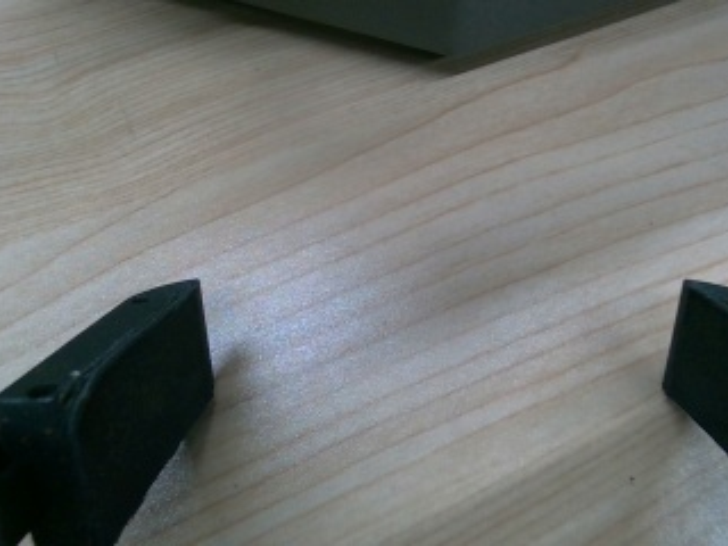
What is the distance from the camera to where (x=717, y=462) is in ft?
0.367

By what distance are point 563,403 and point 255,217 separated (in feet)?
0.329

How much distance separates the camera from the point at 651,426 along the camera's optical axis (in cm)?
11.8

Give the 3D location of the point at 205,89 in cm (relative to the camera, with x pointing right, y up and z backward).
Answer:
(-5.5, 6.4, -17.6)

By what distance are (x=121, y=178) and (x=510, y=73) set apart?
0.135m

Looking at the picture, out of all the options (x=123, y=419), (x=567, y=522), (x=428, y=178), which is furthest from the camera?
(x=428, y=178)

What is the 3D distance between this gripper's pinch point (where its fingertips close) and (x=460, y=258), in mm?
33

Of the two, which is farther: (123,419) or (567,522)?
(567,522)

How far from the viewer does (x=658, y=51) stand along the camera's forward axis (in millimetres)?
175

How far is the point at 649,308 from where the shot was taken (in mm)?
130

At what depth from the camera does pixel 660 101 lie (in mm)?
163

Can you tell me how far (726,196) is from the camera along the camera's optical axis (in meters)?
0.144

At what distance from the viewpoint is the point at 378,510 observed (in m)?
0.114

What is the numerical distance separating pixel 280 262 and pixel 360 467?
6.0cm

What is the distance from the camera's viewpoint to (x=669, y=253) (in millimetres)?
138

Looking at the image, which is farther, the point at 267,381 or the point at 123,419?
the point at 267,381

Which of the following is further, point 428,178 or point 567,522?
point 428,178

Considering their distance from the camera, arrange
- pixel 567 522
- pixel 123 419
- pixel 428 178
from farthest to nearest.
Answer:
pixel 428 178
pixel 567 522
pixel 123 419

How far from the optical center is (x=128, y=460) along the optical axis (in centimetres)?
7.3

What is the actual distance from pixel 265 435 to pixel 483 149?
0.353 ft

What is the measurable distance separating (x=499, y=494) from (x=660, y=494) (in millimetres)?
38

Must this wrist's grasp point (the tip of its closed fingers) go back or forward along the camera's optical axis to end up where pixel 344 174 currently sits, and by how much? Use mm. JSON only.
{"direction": "forward", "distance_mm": 43}

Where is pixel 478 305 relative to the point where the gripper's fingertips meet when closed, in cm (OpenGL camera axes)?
(1.6, -0.2, -2.2)

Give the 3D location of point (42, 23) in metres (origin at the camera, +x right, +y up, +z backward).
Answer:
(-0.125, 0.097, -0.197)

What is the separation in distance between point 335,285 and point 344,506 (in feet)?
0.185

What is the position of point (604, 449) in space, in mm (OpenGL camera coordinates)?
(58, -43, -116)

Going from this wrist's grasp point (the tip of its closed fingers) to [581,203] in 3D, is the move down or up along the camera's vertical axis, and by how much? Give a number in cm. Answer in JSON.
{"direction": "up", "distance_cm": 2.9}
